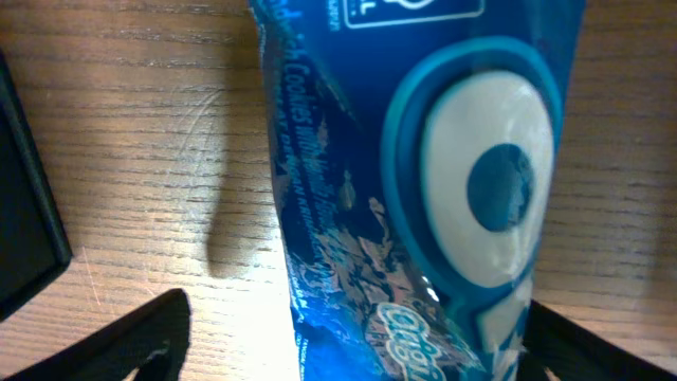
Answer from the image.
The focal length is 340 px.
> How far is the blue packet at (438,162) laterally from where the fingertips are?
1.3 centimeters to the right.
